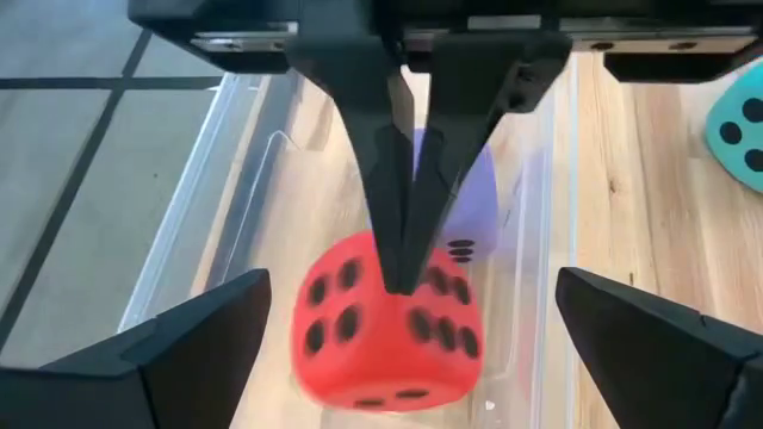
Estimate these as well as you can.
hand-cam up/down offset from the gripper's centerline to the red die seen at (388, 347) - Down by 30 mm
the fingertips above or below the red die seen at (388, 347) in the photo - Above
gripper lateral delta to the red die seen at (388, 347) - Left by 9 mm
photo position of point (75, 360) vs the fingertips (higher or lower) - Lower
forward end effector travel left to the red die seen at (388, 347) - 11 mm
